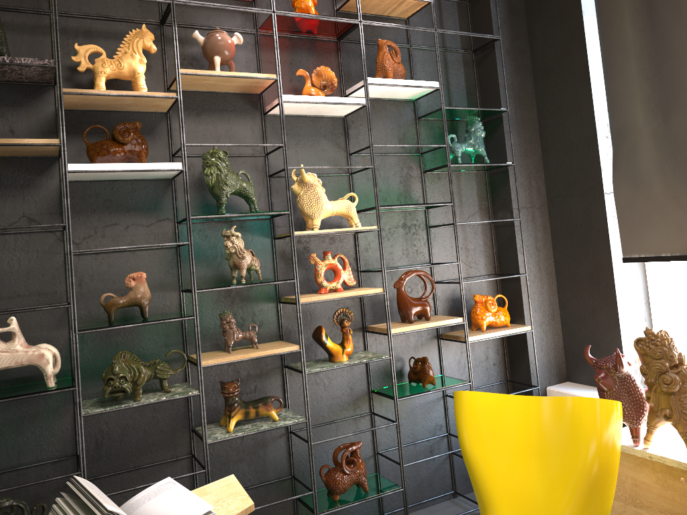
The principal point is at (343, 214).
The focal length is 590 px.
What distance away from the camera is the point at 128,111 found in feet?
9.43

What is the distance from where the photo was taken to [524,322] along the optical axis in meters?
3.65

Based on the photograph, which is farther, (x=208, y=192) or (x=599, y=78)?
(x=599, y=78)

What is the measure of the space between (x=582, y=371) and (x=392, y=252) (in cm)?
140

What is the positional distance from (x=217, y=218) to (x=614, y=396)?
6.65 ft

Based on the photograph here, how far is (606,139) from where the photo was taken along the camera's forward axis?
11.5ft

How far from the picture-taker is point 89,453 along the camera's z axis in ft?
8.73

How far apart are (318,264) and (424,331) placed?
866 millimetres

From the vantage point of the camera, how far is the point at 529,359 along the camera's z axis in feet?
11.9

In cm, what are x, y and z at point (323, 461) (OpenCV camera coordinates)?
(-11, 132, 316)

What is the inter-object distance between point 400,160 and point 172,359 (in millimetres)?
1708

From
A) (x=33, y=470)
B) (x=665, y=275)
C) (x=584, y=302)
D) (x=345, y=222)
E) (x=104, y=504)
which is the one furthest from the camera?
(x=665, y=275)

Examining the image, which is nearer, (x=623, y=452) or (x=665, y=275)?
(x=623, y=452)

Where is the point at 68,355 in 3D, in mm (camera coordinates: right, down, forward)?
(-1234, 633, 2660)

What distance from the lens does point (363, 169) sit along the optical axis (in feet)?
10.6

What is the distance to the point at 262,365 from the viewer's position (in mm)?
3061

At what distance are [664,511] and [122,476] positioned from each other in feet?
7.84

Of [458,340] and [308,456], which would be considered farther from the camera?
[458,340]

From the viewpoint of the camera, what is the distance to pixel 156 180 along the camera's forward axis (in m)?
2.91

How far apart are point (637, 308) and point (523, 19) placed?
1.96 m

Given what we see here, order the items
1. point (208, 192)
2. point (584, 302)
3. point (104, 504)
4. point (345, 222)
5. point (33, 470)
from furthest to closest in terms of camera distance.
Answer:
point (584, 302) > point (345, 222) > point (208, 192) > point (33, 470) > point (104, 504)

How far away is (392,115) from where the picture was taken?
11.7ft

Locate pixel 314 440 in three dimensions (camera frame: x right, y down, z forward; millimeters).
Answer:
(-151, 1202, 3148)
